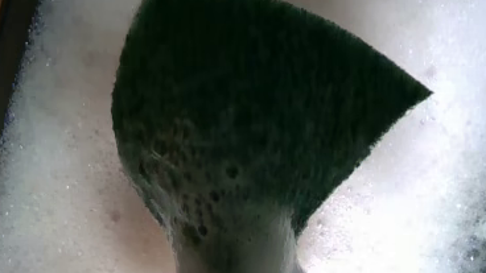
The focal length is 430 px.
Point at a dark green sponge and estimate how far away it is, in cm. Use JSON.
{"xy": [259, 96], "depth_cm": 7.5}
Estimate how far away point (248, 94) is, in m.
0.075
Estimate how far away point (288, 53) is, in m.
0.077
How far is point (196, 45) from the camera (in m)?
0.075
